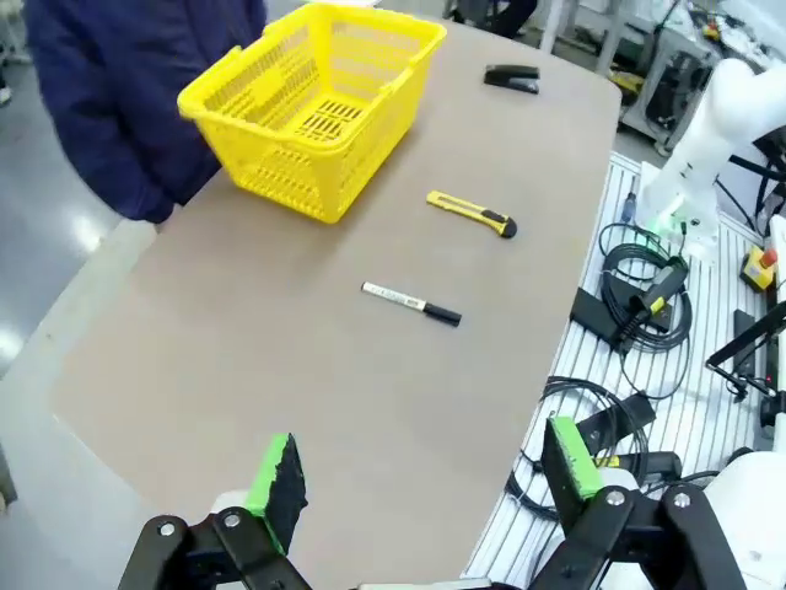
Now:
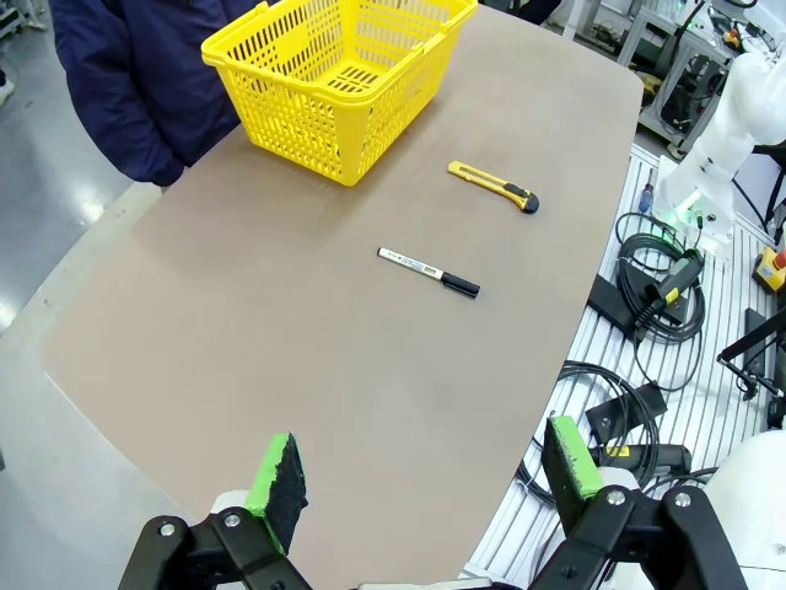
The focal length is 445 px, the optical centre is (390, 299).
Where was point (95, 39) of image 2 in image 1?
[77, 90]
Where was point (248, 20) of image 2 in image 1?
[222, 67]
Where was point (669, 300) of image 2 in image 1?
[655, 309]
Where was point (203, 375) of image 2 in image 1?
[203, 414]
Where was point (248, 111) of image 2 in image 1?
[229, 157]
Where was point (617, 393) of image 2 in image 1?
[604, 406]
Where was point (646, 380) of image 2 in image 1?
[634, 390]
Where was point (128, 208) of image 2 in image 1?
[124, 240]
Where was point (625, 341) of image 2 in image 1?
[612, 353]
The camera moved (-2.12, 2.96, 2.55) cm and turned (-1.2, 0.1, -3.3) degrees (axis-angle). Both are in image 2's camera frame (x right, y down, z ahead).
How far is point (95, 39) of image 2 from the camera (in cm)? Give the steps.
Match in image 1: (77, 90)
Lens distortion: too large to triangulate
Depth ≈ 49.3 cm
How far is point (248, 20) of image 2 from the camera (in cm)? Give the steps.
Match in image 1: (222, 67)
Lens distortion: too large to triangulate
Depth ≈ 50.7 cm
